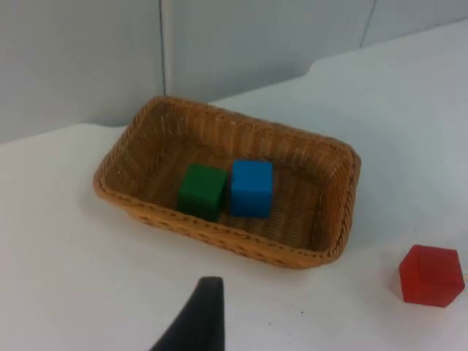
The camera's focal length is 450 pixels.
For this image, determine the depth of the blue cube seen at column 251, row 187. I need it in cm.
Approximately 52.6 cm.
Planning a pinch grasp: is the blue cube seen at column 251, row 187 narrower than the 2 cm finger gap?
No.
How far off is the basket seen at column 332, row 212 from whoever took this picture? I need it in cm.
Approximately 54.0 cm.
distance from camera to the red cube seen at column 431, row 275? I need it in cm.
Approximately 48.7 cm.
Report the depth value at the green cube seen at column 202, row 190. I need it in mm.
Approximately 518 mm.
